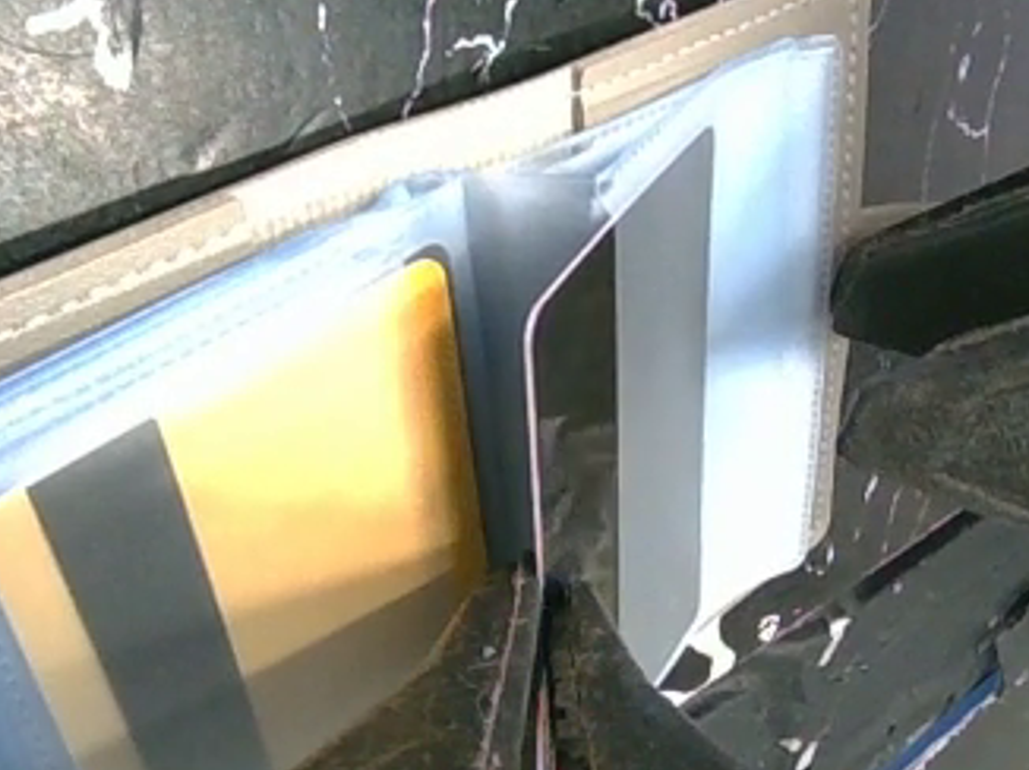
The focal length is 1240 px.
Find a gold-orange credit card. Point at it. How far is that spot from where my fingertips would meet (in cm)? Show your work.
Where the fingertips would meet: pixel (543, 604), depth ≈ 14.9 cm
Gold-orange credit card: pixel (241, 572), depth ≈ 11.9 cm
Forward = object depth - fingertip depth = 11.9 - 14.9 = -3.0 cm
Right of the fingertips ≈ -2.9 cm
Down from the fingertips ≈ -0.7 cm
Straight-line distance = √(forward² + right² + down²) = √((-3.0)² + (-2.9)² + (-0.7)²) = 4.2 cm
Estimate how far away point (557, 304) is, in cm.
13.3
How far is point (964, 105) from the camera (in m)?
0.214
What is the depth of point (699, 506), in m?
0.184
